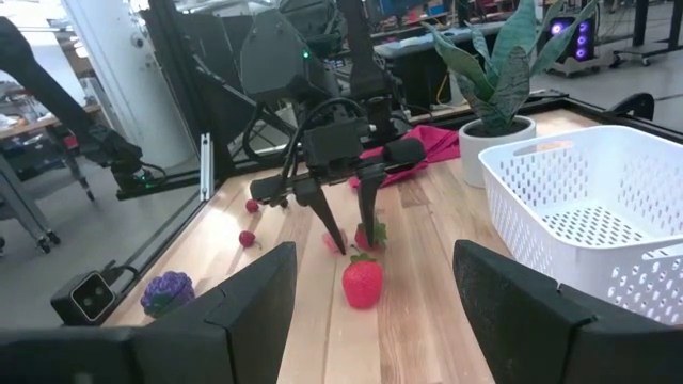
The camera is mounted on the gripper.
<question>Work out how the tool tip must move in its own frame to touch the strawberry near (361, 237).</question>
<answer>11 millimetres right, 135 millimetres down and 268 millimetres forward.</answer>
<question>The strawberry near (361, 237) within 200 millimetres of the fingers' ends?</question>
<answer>No.</answer>
